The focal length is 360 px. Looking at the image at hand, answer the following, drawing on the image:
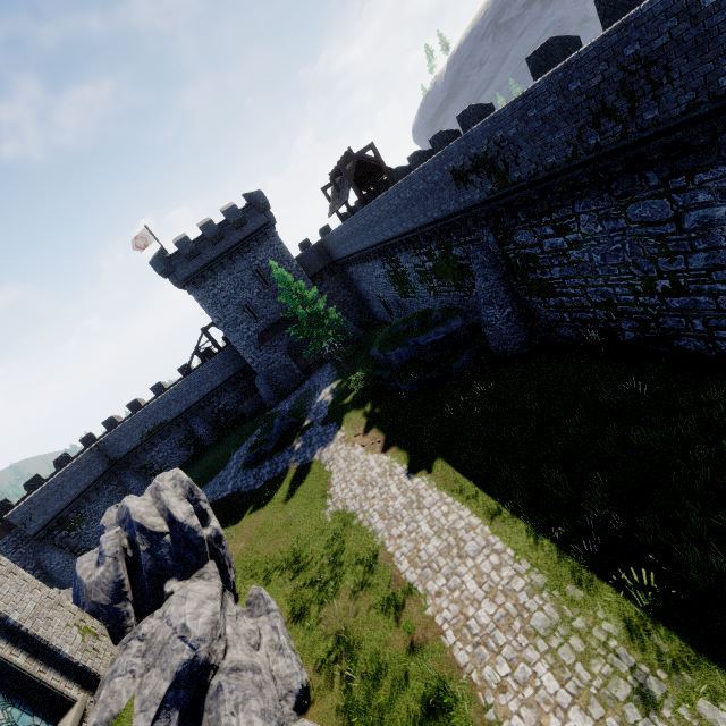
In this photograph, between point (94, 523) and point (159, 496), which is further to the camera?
point (94, 523)

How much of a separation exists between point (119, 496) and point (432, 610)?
37.6 m

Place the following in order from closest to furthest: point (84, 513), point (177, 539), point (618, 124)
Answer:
1. point (618, 124)
2. point (177, 539)
3. point (84, 513)

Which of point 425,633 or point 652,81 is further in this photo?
point 425,633

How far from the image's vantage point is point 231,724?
7.98 meters

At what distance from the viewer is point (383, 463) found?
57.4ft

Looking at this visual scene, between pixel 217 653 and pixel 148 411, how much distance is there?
32.8 metres

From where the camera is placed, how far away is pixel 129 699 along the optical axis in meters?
8.56

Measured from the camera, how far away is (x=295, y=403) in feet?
107

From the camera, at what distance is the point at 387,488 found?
1585 cm

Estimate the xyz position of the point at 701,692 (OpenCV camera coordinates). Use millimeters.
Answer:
(6049, 5887, 6484)

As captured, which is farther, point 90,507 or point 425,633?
point 90,507

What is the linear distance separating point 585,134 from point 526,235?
5047 mm

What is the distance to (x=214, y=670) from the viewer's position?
9.09 metres

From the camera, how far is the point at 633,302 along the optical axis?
13.0m

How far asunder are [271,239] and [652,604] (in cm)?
3532

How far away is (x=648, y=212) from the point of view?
1068 cm

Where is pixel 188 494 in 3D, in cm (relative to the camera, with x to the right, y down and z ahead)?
(-694, 522, 1446)

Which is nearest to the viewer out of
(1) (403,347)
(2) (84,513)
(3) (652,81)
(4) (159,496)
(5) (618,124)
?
(3) (652,81)

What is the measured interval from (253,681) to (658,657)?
885 centimetres

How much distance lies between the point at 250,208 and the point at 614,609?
35766mm

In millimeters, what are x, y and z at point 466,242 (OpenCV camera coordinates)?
(5352, -6230, 18719)

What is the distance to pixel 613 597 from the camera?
832 centimetres
